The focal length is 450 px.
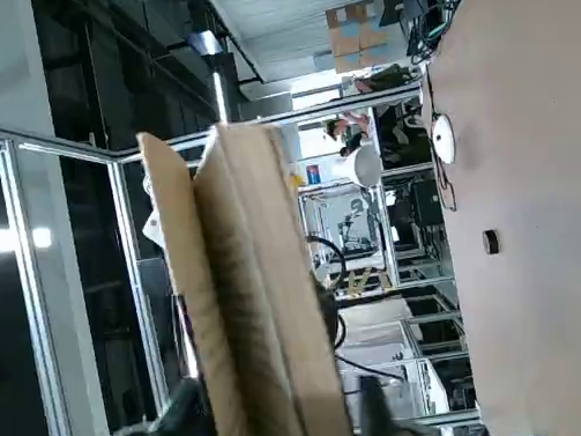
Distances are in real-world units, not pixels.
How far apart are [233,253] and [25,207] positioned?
1.261 meters

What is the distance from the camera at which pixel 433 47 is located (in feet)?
4.095

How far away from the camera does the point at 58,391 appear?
1154 millimetres

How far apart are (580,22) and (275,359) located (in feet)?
1.918

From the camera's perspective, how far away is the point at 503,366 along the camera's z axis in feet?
3.589

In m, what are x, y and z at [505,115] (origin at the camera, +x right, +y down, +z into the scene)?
(0.391, -0.188, 0.803)

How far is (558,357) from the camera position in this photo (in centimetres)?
73.9

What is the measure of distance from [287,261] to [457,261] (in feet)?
4.594

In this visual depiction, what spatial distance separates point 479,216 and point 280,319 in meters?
1.066

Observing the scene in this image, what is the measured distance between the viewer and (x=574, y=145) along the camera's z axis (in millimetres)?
576

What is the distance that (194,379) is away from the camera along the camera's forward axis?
0.462ft

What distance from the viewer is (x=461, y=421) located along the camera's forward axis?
5.021 ft

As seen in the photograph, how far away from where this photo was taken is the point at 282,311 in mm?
133

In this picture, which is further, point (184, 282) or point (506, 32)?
point (506, 32)

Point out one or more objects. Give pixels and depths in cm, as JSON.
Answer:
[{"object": "book", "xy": [262, 337], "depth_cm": 13.7}]

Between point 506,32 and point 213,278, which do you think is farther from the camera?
point 506,32

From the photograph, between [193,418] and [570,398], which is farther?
[570,398]

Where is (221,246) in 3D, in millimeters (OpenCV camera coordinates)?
(-23, 10, 149)
